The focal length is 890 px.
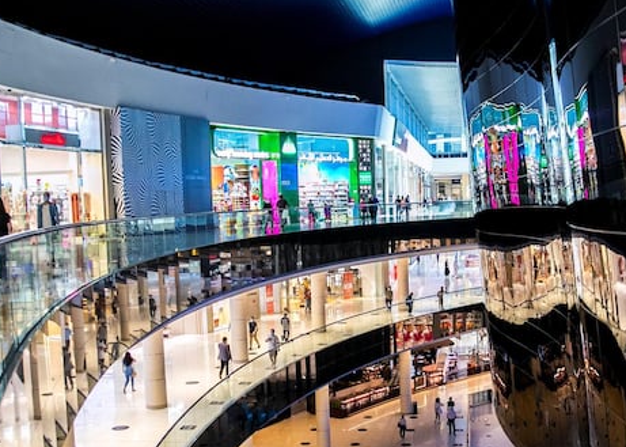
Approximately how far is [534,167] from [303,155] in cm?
2818

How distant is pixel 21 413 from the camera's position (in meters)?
6.90

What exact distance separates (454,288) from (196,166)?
762 inches

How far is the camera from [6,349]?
20.9 ft

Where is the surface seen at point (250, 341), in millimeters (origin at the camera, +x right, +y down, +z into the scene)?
(-2299, 4366, 32707)

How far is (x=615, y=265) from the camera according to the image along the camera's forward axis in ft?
22.7

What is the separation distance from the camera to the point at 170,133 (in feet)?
96.0

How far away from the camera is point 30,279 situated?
29.2ft

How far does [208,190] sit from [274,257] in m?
7.54

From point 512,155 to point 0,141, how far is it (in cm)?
1218

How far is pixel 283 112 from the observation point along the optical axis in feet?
120

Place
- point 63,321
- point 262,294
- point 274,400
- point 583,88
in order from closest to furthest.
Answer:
point 583,88
point 63,321
point 274,400
point 262,294

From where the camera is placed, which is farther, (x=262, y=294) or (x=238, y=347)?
(x=262, y=294)

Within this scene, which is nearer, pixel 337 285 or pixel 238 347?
pixel 238 347

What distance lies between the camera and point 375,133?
43.7 metres

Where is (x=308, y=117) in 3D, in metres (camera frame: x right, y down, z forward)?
(-0.16, -4.53, 38.48)

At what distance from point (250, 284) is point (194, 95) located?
9.06 m

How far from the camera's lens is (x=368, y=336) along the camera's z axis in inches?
1172

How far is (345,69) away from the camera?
46.6m

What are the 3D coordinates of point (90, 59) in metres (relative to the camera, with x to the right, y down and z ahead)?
(-5.79, -4.26, 23.69)

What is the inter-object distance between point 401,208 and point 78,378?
21.6m

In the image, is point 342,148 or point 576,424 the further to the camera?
point 342,148

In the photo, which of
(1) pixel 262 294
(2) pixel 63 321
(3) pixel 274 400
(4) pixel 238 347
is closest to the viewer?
(2) pixel 63 321
